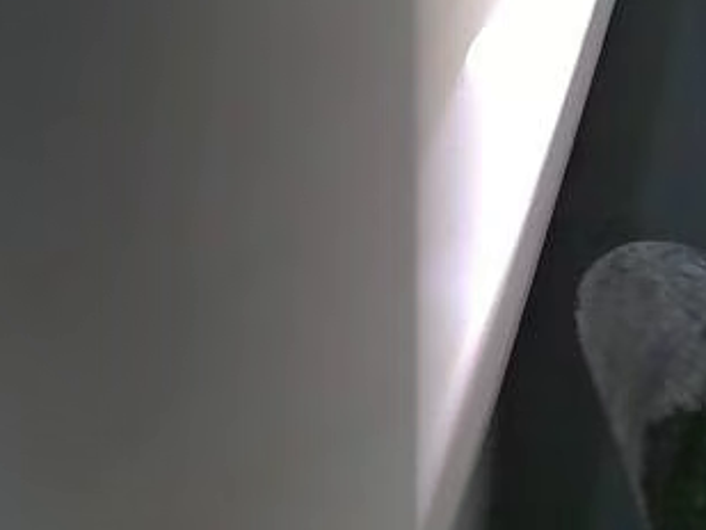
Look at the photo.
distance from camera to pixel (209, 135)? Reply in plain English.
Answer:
Its depth is about 10.3 centimeters.
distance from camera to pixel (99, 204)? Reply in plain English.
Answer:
Its depth is about 7.8 centimeters.
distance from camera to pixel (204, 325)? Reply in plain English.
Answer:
Its depth is about 9.2 centimeters.
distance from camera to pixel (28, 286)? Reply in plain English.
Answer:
Its depth is about 7.6 centimeters.
